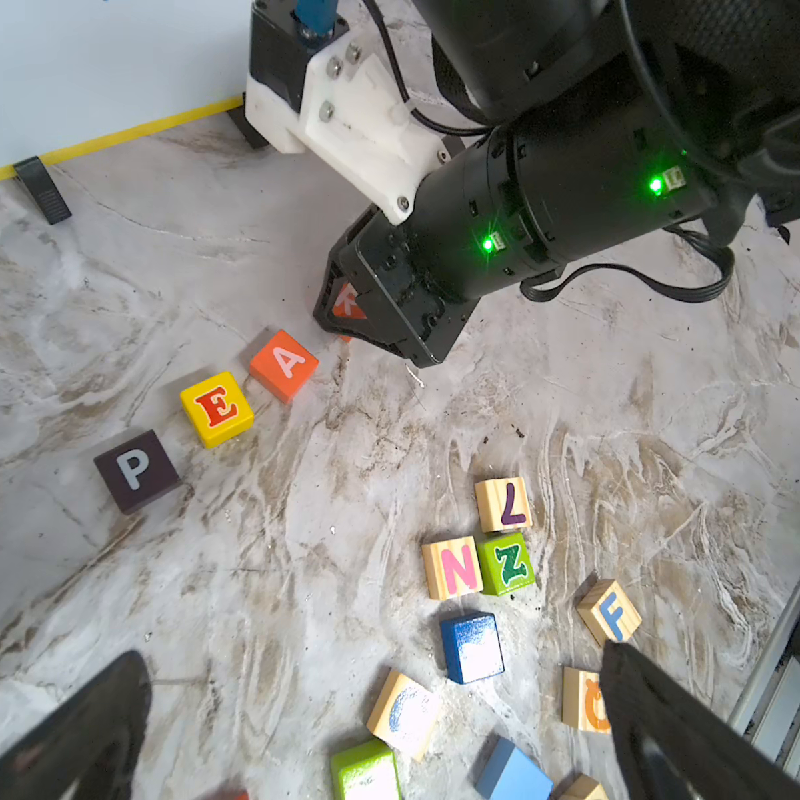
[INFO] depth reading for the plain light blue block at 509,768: 241 millimeters
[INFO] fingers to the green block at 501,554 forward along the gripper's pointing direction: 143 millimeters
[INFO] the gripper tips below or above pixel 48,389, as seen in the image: below
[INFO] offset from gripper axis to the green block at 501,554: 72 millimeters to the right and 103 millimeters down
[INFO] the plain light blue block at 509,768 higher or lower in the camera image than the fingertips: lower
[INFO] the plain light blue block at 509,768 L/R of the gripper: right
